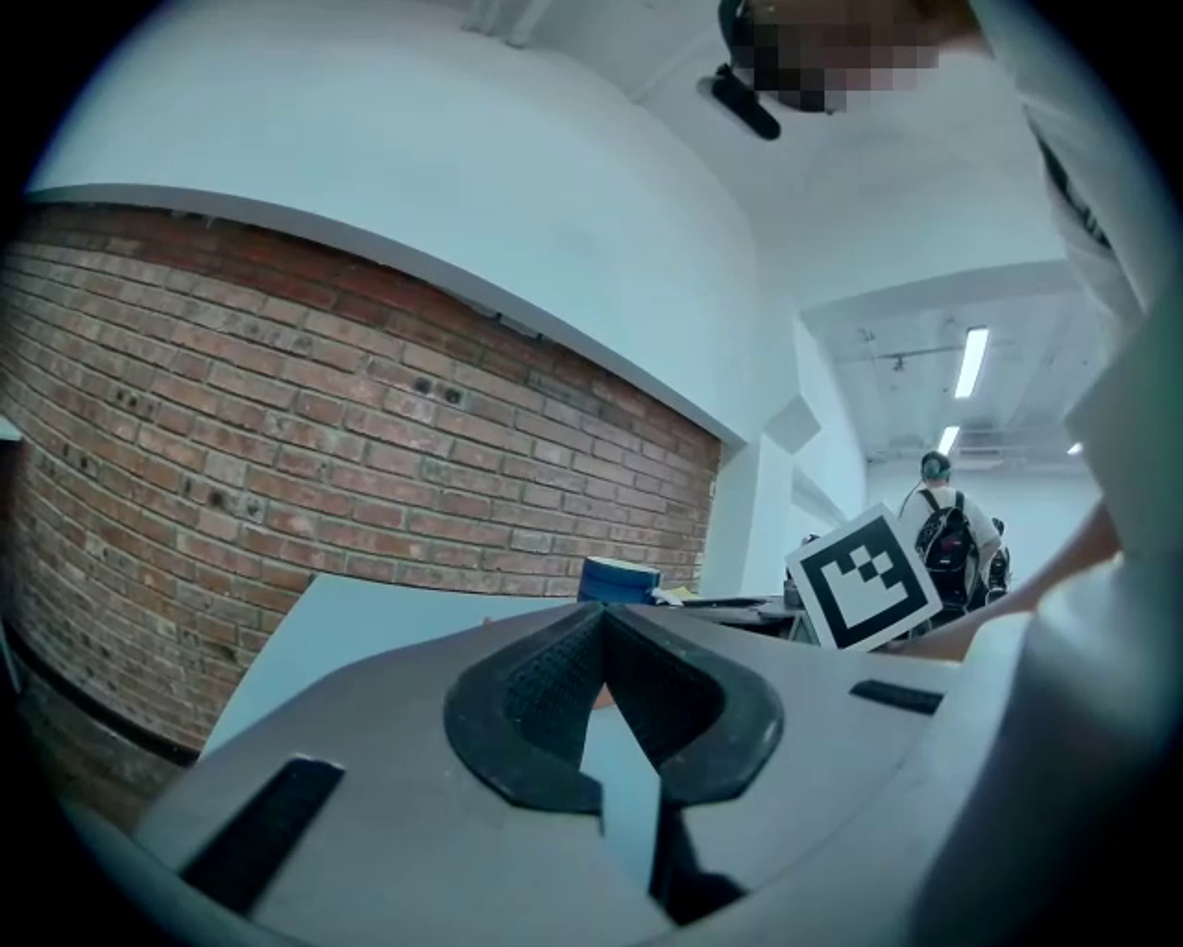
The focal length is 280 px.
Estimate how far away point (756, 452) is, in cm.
104.0
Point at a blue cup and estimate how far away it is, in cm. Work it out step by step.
Position in the image: (620, 579)
Edges: (581, 579), (659, 582)
Size in pixels = sqrt((659 - 581)^2 + (582 - 579)^2) = 78 px
Physical size ≈ 6.5 cm
Distance from the camera = focal length * physical size / size in pixels = 280 * 6.5 / 78 = 23.3 cm
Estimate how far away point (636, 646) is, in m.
0.087
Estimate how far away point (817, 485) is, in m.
1.661
